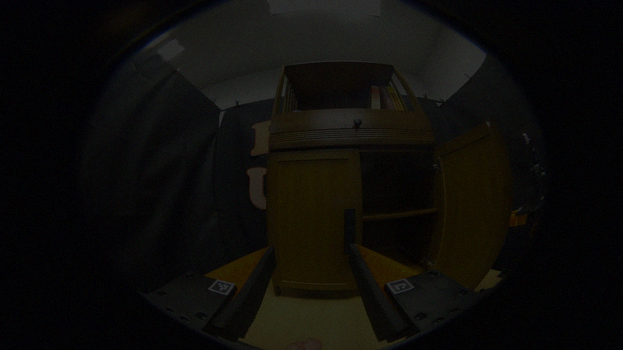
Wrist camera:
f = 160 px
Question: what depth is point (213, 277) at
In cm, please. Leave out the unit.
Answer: 7.4

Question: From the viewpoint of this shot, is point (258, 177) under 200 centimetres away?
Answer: Yes

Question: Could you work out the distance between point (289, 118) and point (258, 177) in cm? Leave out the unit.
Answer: 61.9

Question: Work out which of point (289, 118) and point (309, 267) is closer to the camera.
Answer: point (309, 267)

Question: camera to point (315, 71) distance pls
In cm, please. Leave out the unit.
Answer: 65.9

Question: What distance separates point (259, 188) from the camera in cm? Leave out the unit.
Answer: 99.0

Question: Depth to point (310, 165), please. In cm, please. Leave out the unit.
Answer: 45.1

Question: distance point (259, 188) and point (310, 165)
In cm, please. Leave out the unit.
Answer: 64.5

